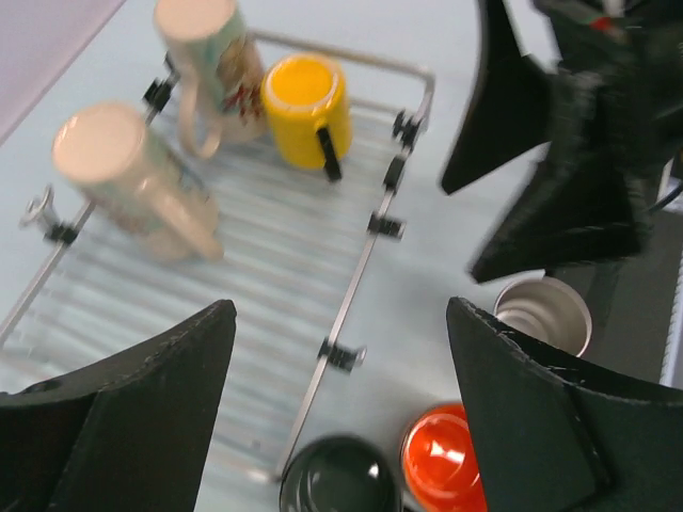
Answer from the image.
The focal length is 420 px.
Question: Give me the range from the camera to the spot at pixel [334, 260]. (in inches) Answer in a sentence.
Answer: Looking through the camera, the spot at pixel [334, 260] is about 18.5 inches away.

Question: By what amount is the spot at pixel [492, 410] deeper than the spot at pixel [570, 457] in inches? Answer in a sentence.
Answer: From the viewpoint, the spot at pixel [492, 410] is farther than the spot at pixel [570, 457] by approximately 1.4 inches.

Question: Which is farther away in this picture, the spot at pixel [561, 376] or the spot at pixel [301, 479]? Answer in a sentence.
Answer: Of the spot at pixel [561, 376] and the spot at pixel [301, 479], the more distant from the viewpoint is the spot at pixel [301, 479].

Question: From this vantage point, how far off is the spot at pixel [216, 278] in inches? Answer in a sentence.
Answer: Relative to the camera, the spot at pixel [216, 278] sits at a depth of 18.4 inches.

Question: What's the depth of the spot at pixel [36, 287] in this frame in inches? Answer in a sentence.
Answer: The estimated depth of the spot at pixel [36, 287] from the camera is 16.0 inches.

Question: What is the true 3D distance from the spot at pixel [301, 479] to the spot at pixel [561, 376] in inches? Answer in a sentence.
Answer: Measured in 3D, the distance from the spot at pixel [301, 479] to the spot at pixel [561, 376] is 11.4 inches.

